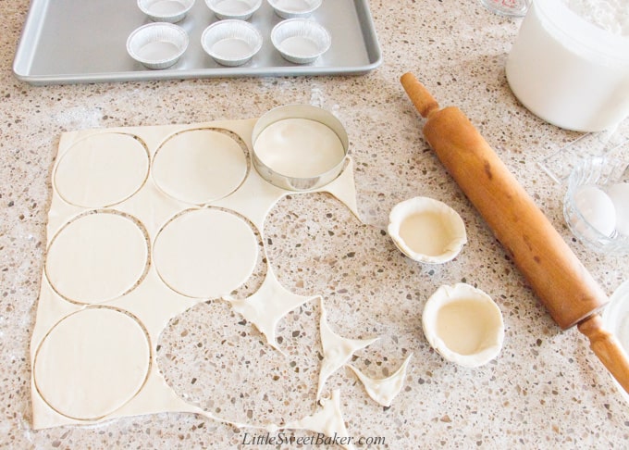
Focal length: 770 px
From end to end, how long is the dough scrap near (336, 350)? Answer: I'd put the dough scrap near (336, 350) at 0.086 m.
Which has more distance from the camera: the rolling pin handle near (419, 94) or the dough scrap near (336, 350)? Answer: I think the rolling pin handle.
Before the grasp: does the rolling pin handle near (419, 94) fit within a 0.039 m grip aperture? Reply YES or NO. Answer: YES
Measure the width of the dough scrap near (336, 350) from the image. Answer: I'd say 0.043 m.
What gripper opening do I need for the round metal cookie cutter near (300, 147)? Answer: 0.096 m or so.
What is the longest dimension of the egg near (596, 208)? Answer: My estimate is 0.052 m.
